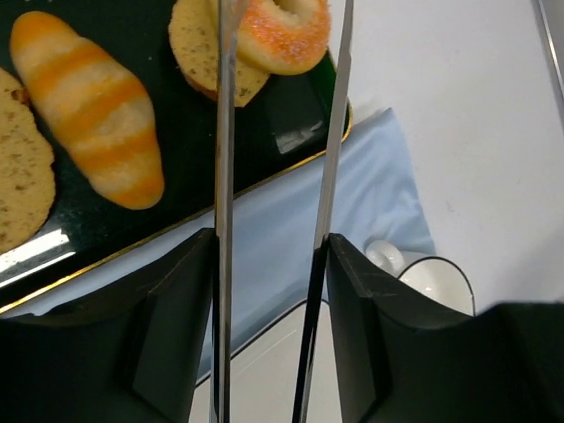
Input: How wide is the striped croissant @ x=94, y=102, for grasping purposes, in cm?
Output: 6.0 centimeters.
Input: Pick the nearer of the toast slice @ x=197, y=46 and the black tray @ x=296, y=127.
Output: The toast slice.
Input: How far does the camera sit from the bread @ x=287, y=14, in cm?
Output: 26.2 centimeters.
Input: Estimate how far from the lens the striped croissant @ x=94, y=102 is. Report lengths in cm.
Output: 22.7 centimeters.
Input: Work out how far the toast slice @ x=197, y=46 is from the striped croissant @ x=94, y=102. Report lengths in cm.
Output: 7.9 centimeters.
